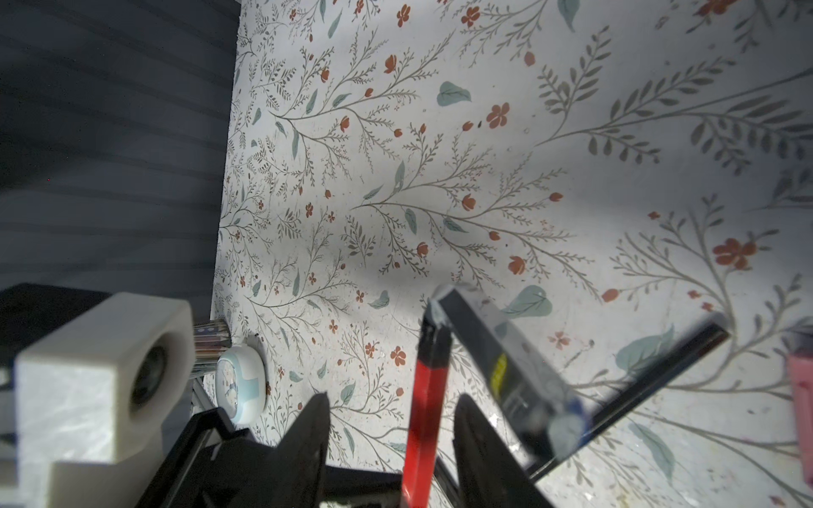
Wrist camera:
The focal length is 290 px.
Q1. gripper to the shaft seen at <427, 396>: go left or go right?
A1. Right

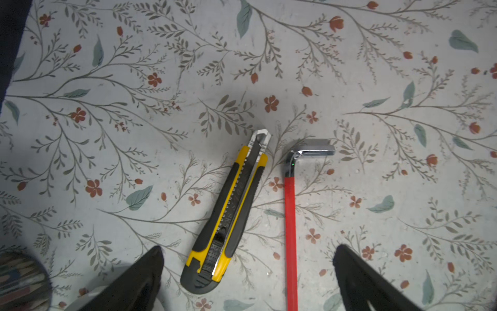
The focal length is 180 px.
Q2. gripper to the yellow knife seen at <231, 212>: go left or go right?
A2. Left

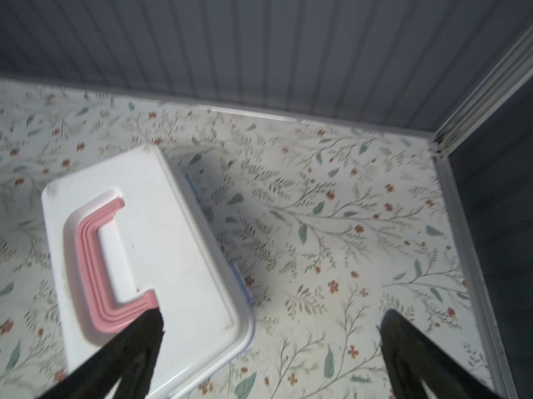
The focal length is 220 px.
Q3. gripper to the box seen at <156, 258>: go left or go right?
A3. Left

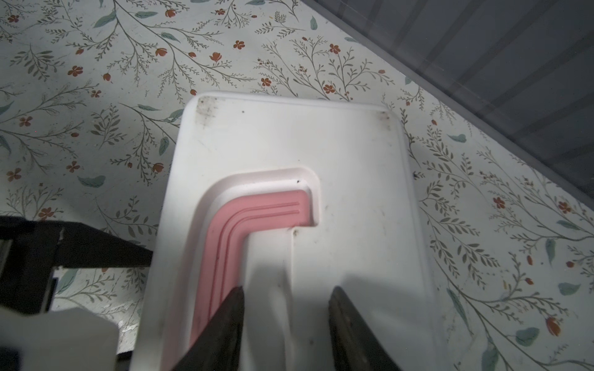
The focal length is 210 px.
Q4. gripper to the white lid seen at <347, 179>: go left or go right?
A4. Right

